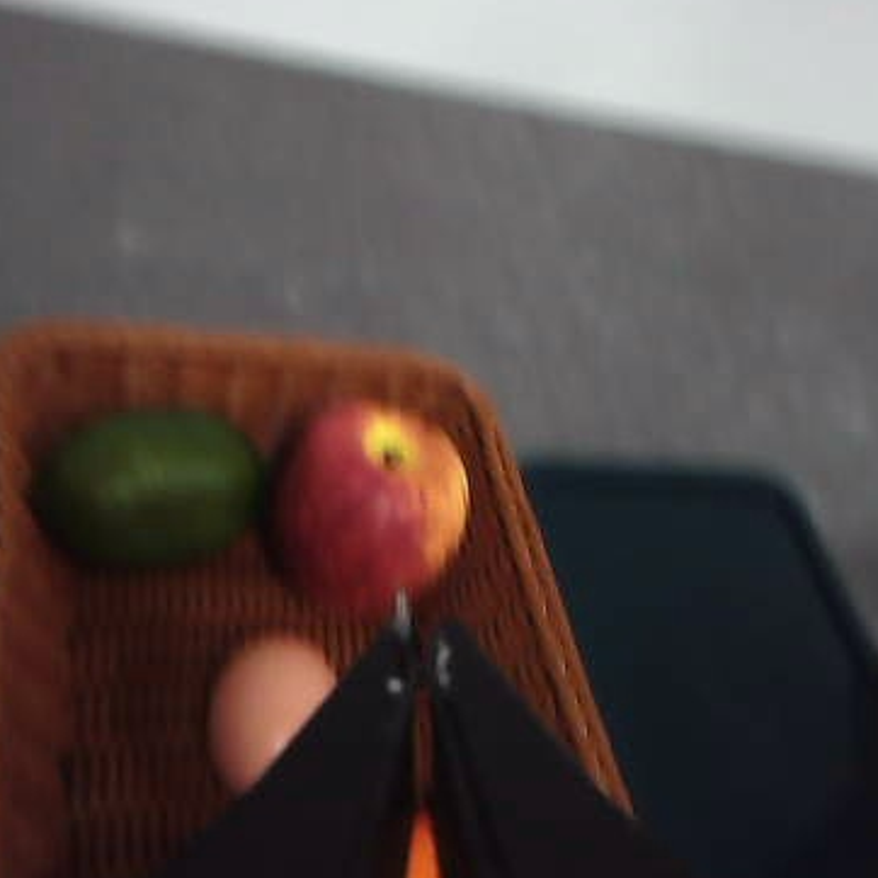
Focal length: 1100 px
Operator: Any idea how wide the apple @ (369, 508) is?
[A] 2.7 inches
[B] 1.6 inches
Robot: A
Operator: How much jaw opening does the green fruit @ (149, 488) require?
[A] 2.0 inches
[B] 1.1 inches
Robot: A
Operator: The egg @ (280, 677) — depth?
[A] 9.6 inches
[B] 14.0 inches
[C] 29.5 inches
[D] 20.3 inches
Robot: B
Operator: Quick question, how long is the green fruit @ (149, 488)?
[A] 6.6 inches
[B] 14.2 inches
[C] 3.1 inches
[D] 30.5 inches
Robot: C
